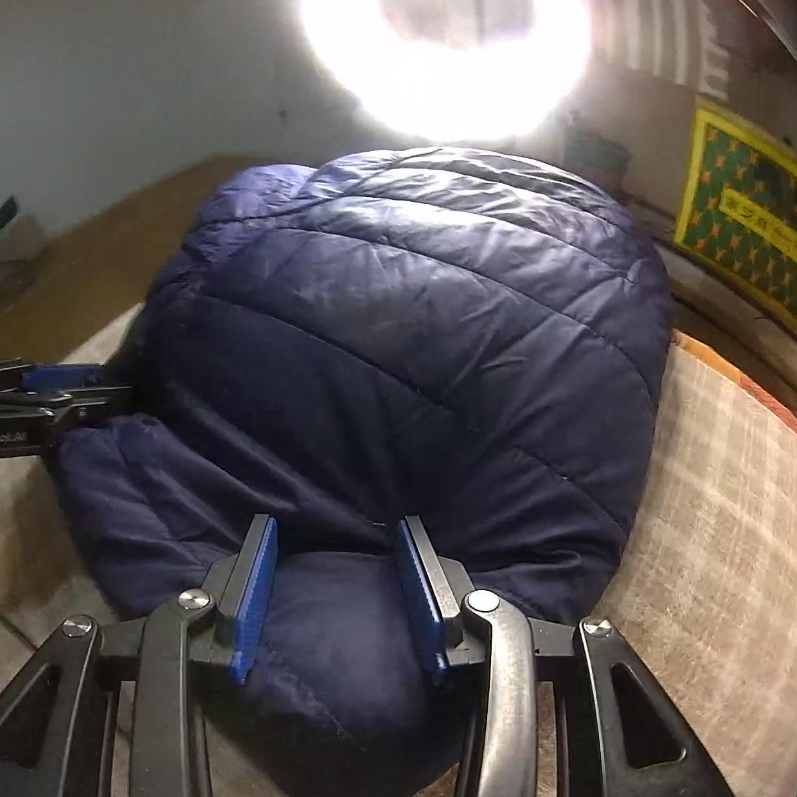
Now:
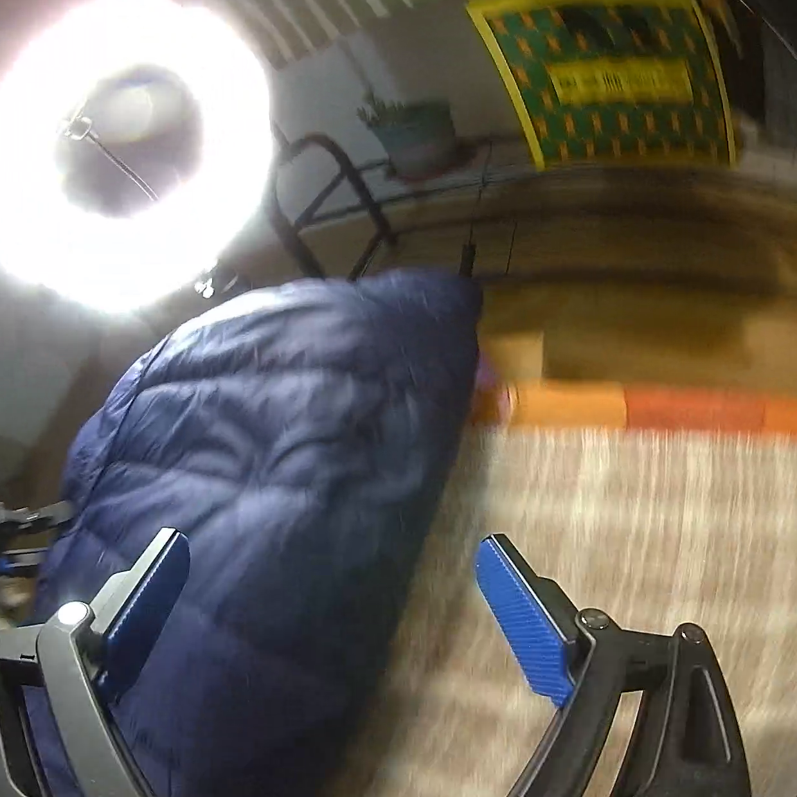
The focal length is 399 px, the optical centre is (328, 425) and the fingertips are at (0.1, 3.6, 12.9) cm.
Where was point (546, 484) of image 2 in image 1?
[699, 407]
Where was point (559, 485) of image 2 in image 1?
[705, 413]
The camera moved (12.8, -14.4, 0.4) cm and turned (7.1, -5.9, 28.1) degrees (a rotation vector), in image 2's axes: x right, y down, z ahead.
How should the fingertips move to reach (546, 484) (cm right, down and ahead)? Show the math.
In image 1: (699, 407)
Lens distortion: too large to triangulate
Depth by eye ~ 14.2 cm
Right of the camera ~ 8.7 cm
Down from the camera ~ 2.4 cm
Offset = (right, down, depth) - fingertips = (8.7, 2.4, 14.2) - (0.1, 3.6, 12.9) = (8.6, -1.2, 1.3) cm
Between the fingers? no
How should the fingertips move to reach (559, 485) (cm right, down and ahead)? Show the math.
In image 1: (705, 413)
Lens distortion: too large to triangulate
Depth by eye ~ 13.8 cm
Right of the camera ~ 9.1 cm
Down from the camera ~ 2.4 cm
Offset = (right, down, depth) - fingertips = (9.1, 2.4, 13.8) - (0.1, 3.6, 12.9) = (9.0, -1.2, 0.9) cm
Between the fingers? no
